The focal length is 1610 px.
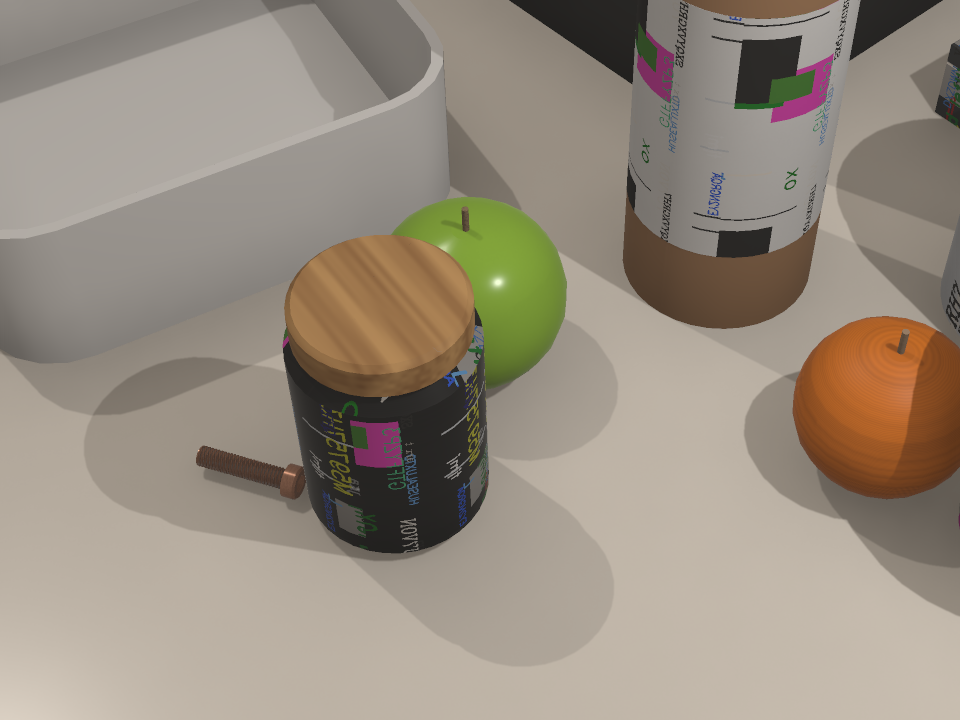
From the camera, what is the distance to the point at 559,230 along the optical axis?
672 mm

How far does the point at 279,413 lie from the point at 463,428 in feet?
0.359

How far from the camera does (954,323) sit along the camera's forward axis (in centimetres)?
62.1

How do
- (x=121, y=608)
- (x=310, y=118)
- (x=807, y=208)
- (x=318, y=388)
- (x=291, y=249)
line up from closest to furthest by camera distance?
1. (x=318, y=388)
2. (x=121, y=608)
3. (x=807, y=208)
4. (x=291, y=249)
5. (x=310, y=118)

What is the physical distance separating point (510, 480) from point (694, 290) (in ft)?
0.346

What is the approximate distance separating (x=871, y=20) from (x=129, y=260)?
35.2 centimetres

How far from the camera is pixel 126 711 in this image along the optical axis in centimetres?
53.1

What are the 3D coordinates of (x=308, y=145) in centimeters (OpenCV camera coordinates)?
(-6.5, -8.1, 61.2)

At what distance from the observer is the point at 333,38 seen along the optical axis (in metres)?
0.754

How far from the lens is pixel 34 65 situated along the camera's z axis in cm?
74.7

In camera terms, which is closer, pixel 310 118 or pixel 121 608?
pixel 121 608

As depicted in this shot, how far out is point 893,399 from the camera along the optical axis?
0.538m

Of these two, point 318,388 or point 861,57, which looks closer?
point 318,388

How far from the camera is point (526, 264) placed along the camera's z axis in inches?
22.66

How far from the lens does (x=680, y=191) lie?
1.927 ft

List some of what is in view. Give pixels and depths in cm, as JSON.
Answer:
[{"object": "jar", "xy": [388, 392], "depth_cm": 50.0}]

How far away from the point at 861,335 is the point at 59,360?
30.5 centimetres

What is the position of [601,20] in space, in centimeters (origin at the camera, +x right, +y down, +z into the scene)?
(5.5, -15.2, 72.5)
